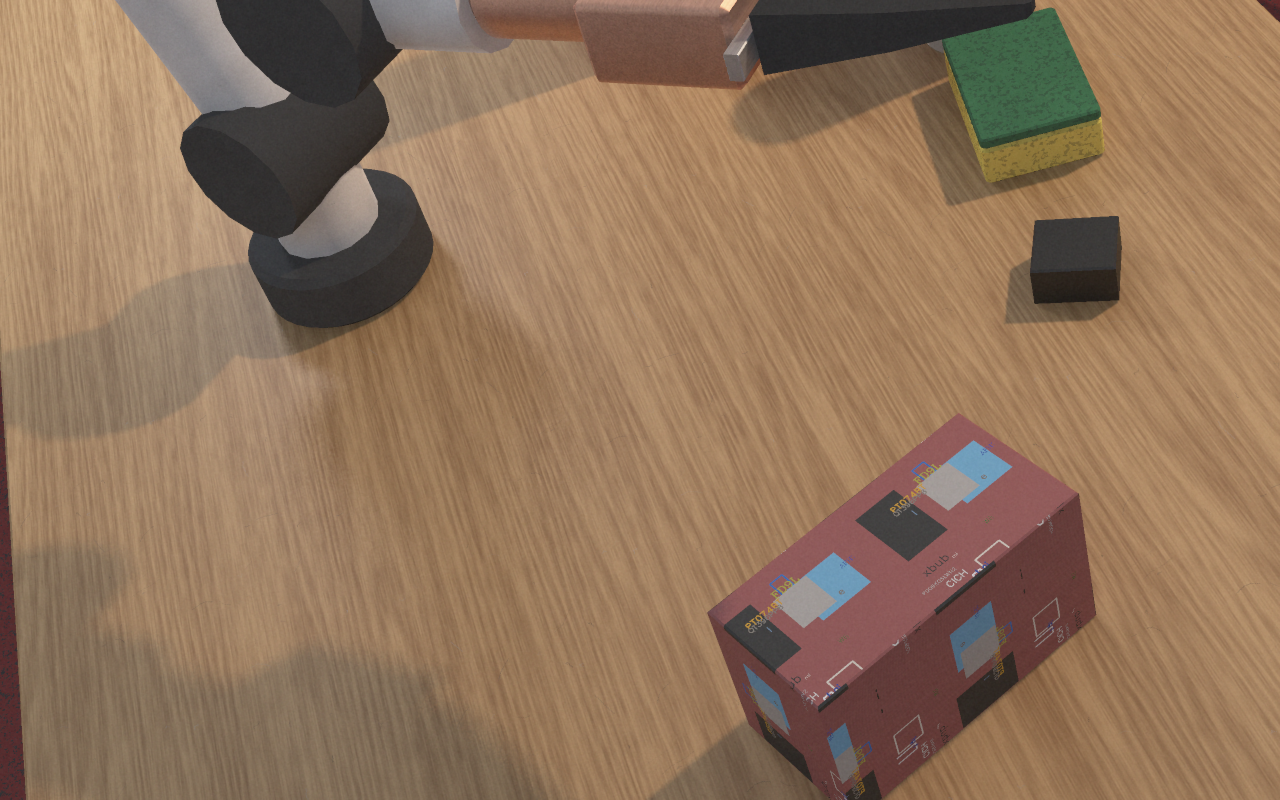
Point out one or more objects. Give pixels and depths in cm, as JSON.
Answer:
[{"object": "block", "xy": [1076, 260], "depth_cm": 86.9}]

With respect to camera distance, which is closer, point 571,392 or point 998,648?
point 998,648

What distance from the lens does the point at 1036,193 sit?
93.8cm

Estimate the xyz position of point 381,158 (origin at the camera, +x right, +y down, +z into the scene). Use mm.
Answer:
(-147, -137, 1096)

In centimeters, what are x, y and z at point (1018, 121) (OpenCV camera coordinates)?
(18.3, -13.5, 93.4)

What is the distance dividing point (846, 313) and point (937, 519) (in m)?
0.21

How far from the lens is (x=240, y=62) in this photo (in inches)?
36.20

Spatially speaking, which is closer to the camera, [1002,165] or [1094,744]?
[1094,744]

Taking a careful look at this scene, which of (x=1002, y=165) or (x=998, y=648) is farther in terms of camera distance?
(x=1002, y=165)

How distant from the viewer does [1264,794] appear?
27.23 inches

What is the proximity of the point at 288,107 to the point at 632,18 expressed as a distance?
31.4cm

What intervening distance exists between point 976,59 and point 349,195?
0.32m

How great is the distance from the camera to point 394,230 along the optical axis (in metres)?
0.99

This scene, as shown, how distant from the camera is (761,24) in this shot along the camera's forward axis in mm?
651

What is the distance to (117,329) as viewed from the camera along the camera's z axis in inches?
41.31

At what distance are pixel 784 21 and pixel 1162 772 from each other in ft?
1.00

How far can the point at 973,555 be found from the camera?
70.2cm

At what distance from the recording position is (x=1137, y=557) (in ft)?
2.55
